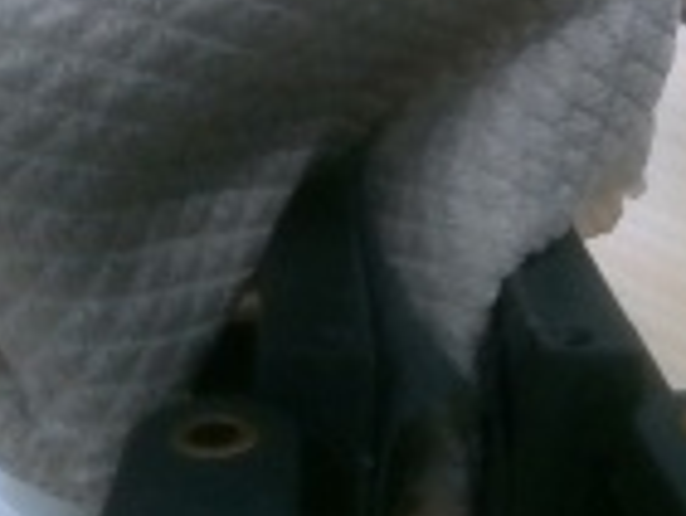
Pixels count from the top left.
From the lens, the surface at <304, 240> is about 9 centimeters away.
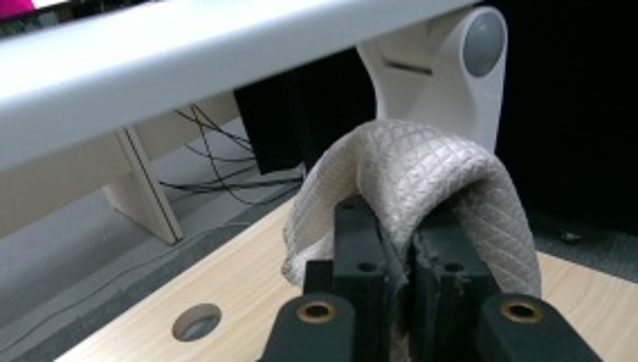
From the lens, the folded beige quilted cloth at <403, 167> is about 10 centimeters away.
